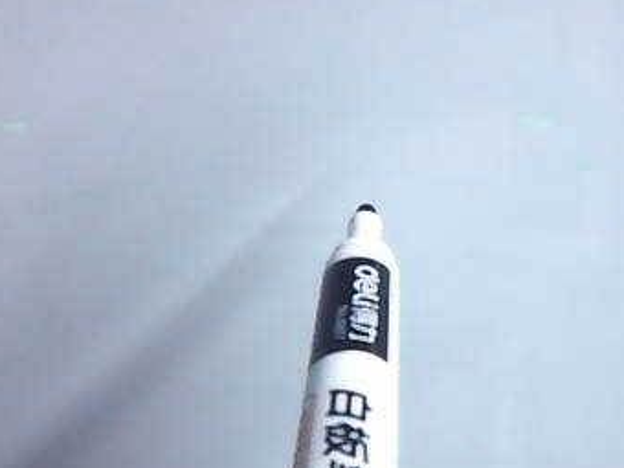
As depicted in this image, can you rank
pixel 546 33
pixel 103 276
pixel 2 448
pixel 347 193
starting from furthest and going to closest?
pixel 2 448
pixel 103 276
pixel 347 193
pixel 546 33

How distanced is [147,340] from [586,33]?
0.667 ft

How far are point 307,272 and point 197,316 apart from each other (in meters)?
0.051

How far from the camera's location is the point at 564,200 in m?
0.271

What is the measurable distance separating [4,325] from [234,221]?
0.116m

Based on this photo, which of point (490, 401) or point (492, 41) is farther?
point (490, 401)

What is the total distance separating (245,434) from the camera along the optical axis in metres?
0.353

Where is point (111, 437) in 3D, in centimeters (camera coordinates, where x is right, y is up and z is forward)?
(-8.6, -8.8, 37.2)

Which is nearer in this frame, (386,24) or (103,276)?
(386,24)

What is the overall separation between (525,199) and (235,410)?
0.152 m

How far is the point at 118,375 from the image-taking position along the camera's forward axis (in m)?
0.354

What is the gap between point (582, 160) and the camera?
0.862 ft

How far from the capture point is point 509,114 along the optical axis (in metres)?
0.262

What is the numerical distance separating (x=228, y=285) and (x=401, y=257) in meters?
0.068

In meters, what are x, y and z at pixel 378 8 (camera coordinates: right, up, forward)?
(0.021, 0.069, 0.257)

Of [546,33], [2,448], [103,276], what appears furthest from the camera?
[2,448]

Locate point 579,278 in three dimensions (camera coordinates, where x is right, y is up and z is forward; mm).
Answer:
(93, -15, 282)

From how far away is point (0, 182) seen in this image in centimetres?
32.2

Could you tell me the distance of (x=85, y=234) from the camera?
12.74 inches

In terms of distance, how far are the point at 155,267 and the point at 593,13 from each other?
181 mm

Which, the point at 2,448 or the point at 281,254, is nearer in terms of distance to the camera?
the point at 281,254

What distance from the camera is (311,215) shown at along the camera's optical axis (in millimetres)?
296

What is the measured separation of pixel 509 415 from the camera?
316mm
